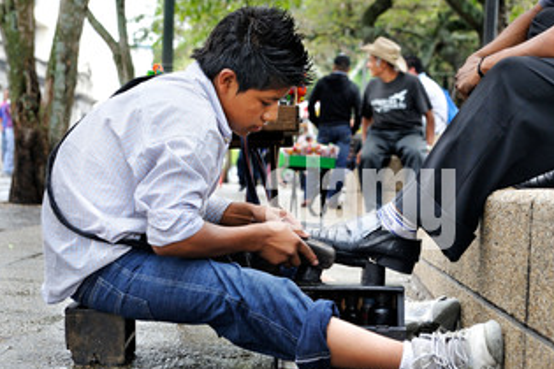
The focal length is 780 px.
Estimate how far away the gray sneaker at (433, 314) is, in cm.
317.6
